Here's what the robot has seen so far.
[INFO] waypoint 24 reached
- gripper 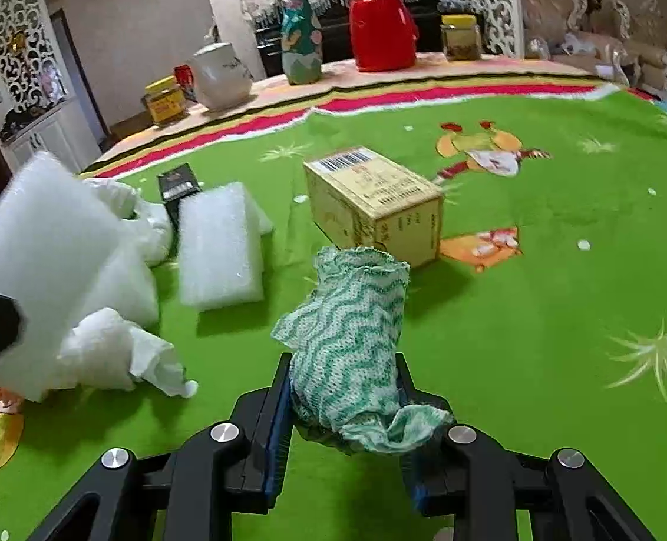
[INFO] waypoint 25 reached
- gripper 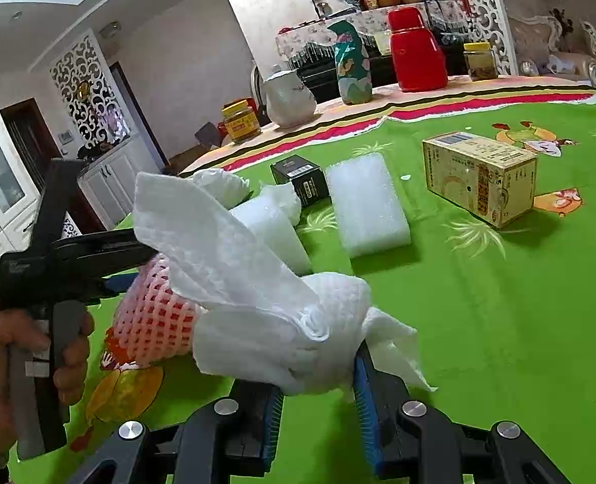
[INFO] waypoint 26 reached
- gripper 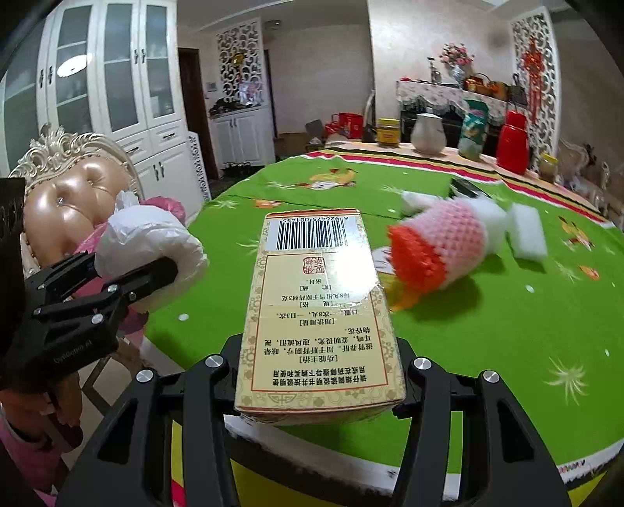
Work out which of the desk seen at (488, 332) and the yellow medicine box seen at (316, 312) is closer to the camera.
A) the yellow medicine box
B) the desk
A
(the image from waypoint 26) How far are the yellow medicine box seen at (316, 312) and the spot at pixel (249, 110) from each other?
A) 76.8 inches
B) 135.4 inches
B
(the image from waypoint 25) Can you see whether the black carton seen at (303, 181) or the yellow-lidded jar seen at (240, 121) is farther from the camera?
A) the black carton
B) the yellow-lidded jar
B
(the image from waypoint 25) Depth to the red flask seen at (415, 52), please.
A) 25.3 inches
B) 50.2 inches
A
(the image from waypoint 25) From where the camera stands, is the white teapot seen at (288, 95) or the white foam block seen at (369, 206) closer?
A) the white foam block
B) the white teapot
A
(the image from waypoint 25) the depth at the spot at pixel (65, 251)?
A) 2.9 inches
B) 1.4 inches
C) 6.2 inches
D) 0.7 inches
C
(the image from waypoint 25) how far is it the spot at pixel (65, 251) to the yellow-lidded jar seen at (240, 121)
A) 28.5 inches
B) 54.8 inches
A
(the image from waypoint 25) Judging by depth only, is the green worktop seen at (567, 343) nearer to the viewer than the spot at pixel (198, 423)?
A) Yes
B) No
B
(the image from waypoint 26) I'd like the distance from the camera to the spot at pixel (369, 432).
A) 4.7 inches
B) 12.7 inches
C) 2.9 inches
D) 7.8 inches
A
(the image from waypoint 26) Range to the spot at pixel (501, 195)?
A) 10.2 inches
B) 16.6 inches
B
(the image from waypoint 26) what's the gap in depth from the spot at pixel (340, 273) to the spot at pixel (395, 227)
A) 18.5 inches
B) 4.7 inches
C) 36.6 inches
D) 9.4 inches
B
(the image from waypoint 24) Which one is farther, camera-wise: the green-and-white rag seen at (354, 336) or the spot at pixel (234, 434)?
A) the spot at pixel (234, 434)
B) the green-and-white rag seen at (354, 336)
B
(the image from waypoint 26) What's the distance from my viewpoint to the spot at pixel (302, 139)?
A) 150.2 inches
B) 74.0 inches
A
